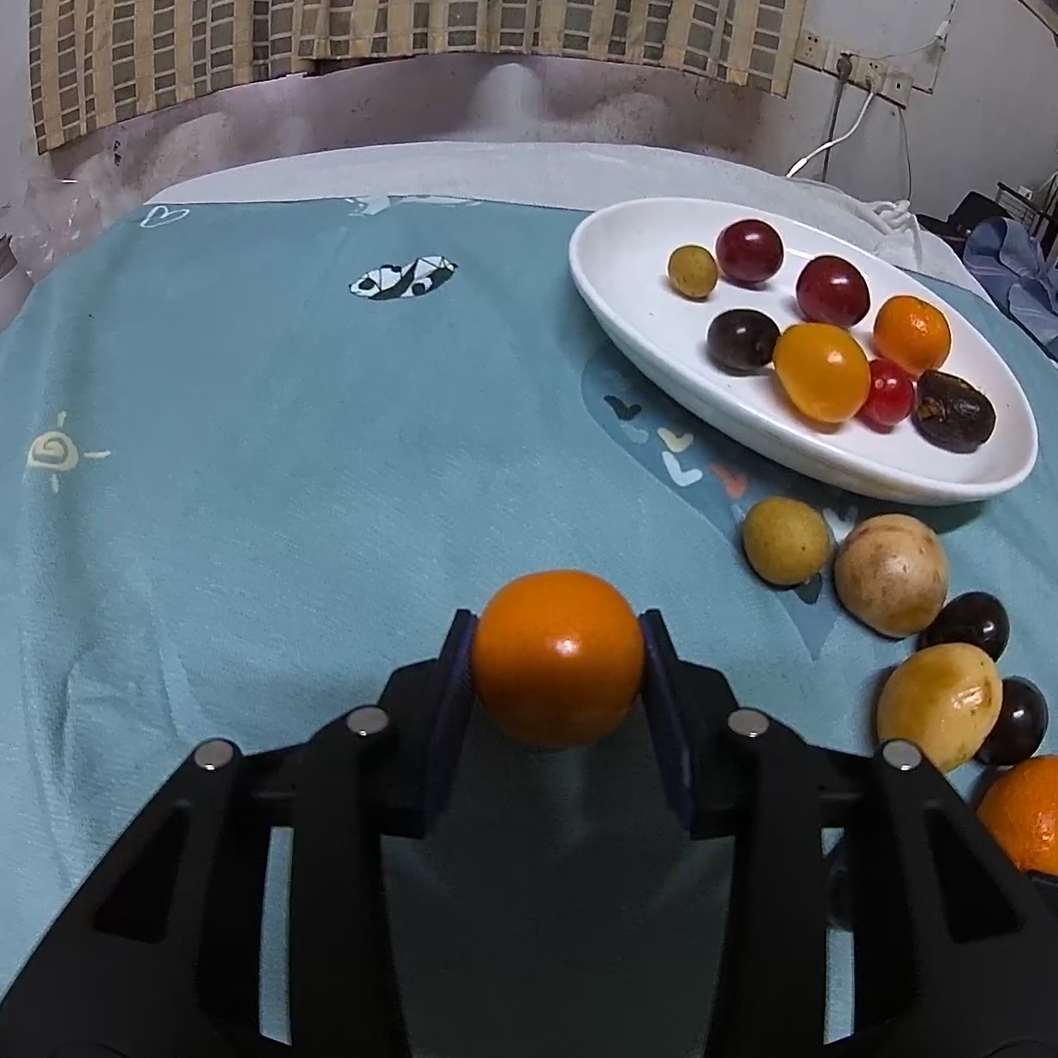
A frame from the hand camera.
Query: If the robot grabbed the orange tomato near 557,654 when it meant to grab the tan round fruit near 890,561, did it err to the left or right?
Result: Left.
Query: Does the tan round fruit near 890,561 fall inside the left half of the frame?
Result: No.
